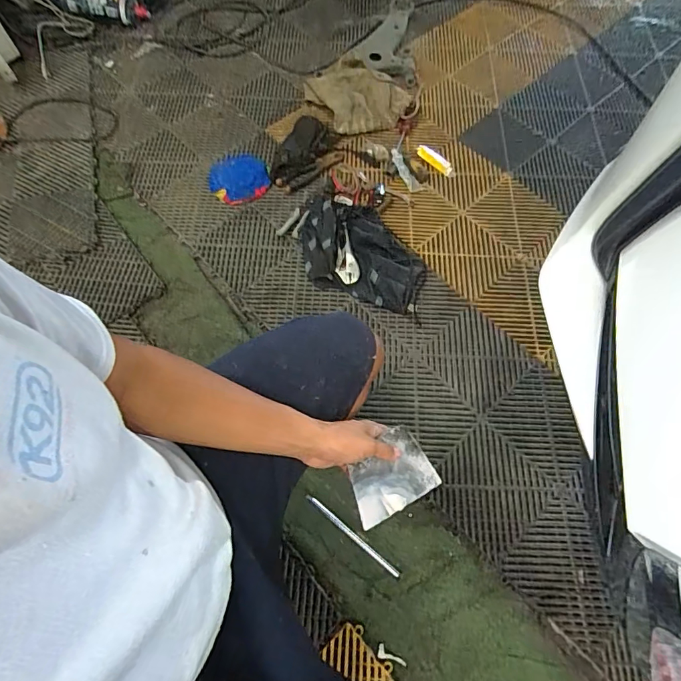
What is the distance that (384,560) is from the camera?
32.86 inches

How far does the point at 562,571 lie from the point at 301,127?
1.216 metres

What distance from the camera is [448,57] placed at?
1510 mm

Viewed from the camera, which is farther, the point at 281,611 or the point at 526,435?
the point at 526,435

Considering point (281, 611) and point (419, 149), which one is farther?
point (419, 149)

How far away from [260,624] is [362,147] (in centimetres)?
115.1

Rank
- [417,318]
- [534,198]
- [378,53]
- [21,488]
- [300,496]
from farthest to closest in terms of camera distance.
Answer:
1. [378,53]
2. [534,198]
3. [417,318]
4. [300,496]
5. [21,488]

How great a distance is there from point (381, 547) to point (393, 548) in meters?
0.022

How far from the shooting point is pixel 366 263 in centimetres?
104.1

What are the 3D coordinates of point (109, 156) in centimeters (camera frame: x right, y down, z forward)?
(-63.7, -50.8, 122.6)

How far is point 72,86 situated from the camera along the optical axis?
1308mm

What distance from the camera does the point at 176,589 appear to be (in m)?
0.378

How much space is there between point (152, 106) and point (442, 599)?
1458 millimetres

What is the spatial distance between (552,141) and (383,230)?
601mm

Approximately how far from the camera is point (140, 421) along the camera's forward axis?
1.543 feet

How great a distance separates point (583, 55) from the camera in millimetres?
1418

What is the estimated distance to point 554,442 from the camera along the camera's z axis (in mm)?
914

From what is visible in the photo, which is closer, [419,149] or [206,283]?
[206,283]

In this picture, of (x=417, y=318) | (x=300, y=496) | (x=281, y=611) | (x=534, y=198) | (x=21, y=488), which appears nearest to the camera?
(x=21, y=488)

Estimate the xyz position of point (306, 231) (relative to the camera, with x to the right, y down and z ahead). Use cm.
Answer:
(-8.2, -26.3, 107.5)

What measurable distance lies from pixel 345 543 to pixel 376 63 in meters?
1.308

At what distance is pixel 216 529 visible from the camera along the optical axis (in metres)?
0.475

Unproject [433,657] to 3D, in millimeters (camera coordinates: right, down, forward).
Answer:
(162, 555, 778)
